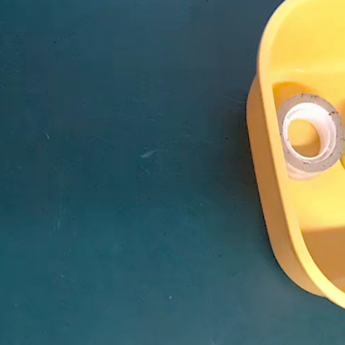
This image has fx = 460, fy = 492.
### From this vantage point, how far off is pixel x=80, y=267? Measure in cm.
25.8 cm

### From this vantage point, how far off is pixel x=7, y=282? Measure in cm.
25.3 cm

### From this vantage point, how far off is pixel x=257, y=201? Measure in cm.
27.4 cm

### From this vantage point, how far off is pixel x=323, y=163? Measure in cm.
26.0 cm

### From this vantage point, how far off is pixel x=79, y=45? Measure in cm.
28.2 cm

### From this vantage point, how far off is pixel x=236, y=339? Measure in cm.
25.8 cm

